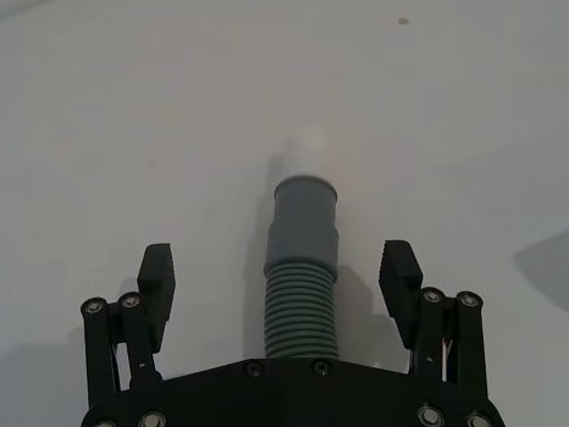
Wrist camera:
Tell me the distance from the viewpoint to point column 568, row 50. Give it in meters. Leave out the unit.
0.244

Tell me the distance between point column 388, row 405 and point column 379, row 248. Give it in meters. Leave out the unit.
0.093

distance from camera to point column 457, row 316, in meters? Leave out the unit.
0.145

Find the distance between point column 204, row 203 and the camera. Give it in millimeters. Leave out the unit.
220

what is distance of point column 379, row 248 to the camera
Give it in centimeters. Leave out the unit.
19.6

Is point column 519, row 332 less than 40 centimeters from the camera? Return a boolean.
true

